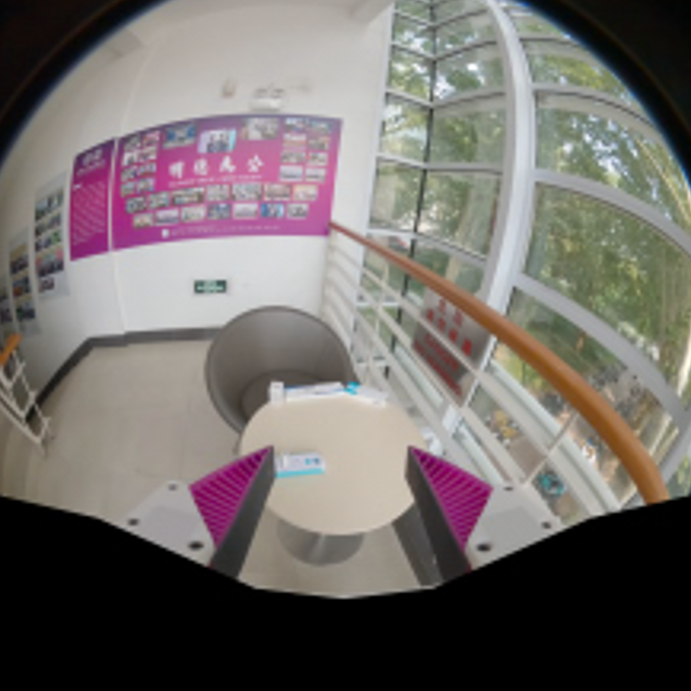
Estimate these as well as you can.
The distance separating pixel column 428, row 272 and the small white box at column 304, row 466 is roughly 0.85 metres.
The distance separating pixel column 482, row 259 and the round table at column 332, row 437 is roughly 1.85 metres.
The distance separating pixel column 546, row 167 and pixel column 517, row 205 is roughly 0.40 metres.
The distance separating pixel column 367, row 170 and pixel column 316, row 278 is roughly 1.20 metres.
